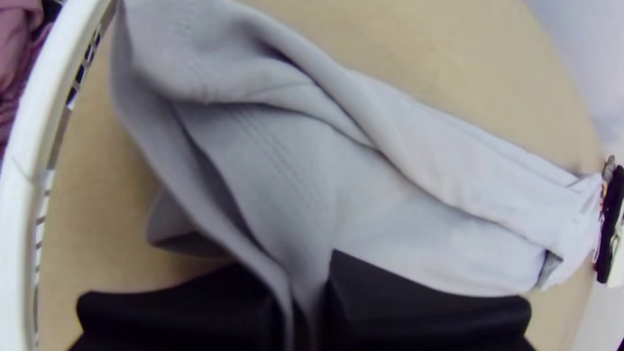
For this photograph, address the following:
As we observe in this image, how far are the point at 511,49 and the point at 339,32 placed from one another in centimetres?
23.1

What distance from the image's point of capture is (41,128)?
10.0 centimetres

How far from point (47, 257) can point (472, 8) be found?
13.92 inches

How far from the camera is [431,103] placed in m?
0.199

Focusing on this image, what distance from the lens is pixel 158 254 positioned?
0.125 meters

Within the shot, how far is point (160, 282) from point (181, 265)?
0.047 feet

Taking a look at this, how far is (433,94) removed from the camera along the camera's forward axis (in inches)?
7.88

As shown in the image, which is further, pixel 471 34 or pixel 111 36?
pixel 471 34

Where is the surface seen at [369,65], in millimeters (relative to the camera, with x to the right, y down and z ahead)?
(34, -65, 174)

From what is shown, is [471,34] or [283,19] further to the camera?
[471,34]

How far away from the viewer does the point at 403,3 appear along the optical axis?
0.188 meters

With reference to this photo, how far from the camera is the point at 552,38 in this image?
0.410 metres

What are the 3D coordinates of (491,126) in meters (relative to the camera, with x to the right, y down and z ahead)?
(0.159, -0.042, 0.239)

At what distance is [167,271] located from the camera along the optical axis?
12.6 centimetres

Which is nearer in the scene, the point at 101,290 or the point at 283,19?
the point at 101,290

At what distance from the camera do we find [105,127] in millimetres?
112

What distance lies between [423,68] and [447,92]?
0.029m

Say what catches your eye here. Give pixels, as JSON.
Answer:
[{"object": "white plastic basket", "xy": [27, 156]}]
